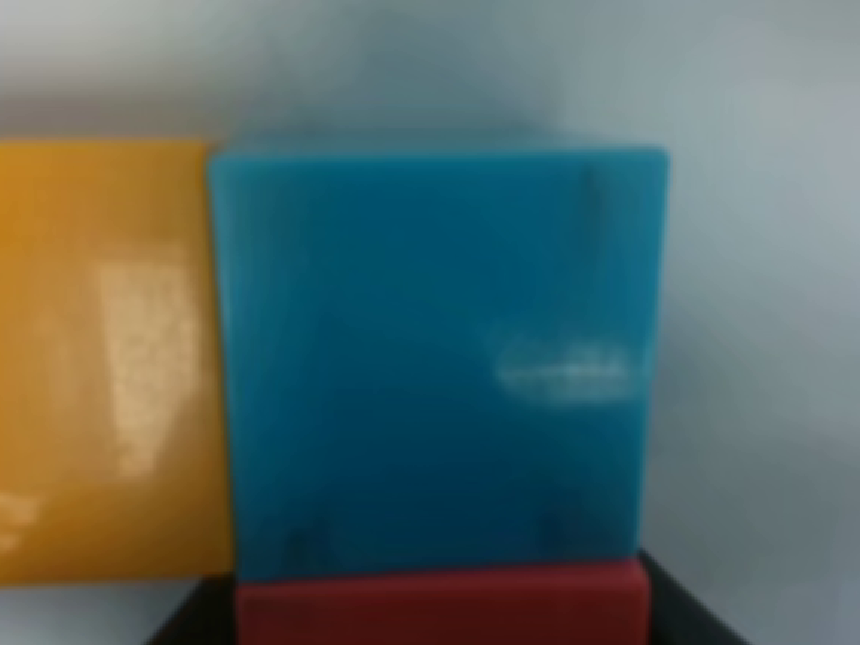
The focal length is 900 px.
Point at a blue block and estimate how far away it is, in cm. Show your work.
Location: (438, 348)
Endpoints: (226, 364), (653, 360)
Span in pixels = sqrt((653 - 226)**2 + (364 - 360)**2) = 427 px
True span ~ 4.1 cm
Distance = focal length * true span / span in pixels = 900 * 4.1 / 427 = 8.6 cm
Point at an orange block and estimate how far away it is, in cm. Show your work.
Location: (66, 358)
Endpoints: (61, 140), (70, 579)
Span in pixels = sqrt((70 - 61)**2 + (579 - 140)**2) = 439 px
True span ~ 4.3 cm
Distance = focal length * true span / span in pixels = 900 * 4.3 / 439 = 8.8 cm
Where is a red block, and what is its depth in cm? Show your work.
Location: (441, 639)
Endpoints: (238, 636), (646, 636)
Span in pixels = 646 - 238 = 408 px
True span ~ 4.2 cm
Distance = focal length * true span / span in pixels = 900 * 4.2 / 408 = 9.3 cm
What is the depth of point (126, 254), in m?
0.086
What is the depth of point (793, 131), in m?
0.118
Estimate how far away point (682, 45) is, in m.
0.114
